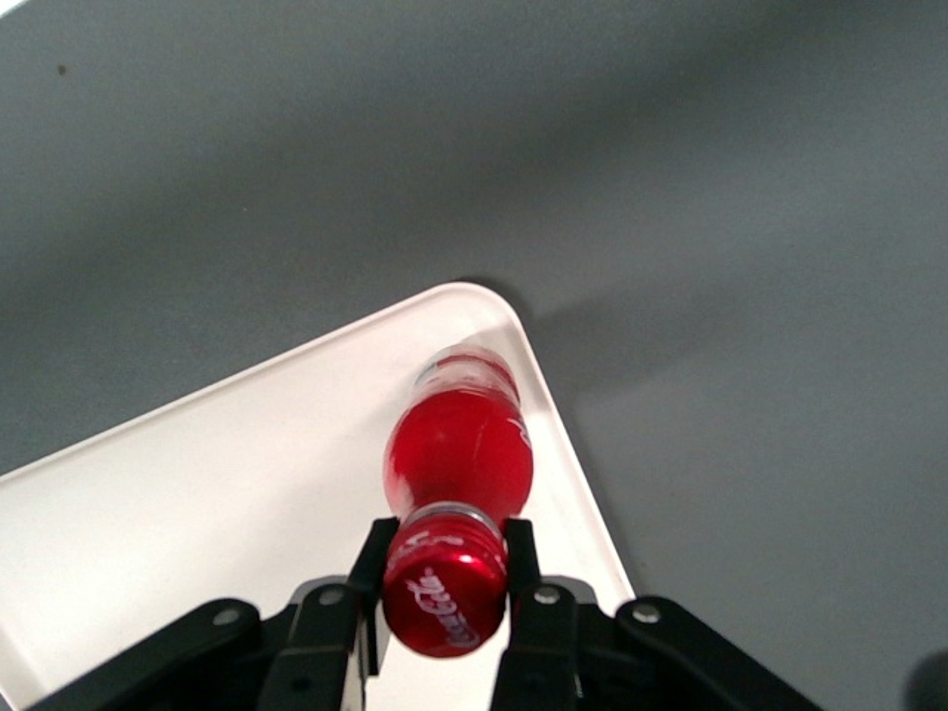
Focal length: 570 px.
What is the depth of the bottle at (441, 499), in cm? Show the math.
True size ~ 4.1 cm
Edge pixels: (386, 499), (524, 501)
Size in the image = sqrt((524 - 386)**2 + (501 - 499)**2) = 138 px
Depth = focal length * true size / size in the image = 570 * 4.1 / 138 = 16.9 cm
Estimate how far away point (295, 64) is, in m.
0.29
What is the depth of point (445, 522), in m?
0.12
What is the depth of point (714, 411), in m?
0.32
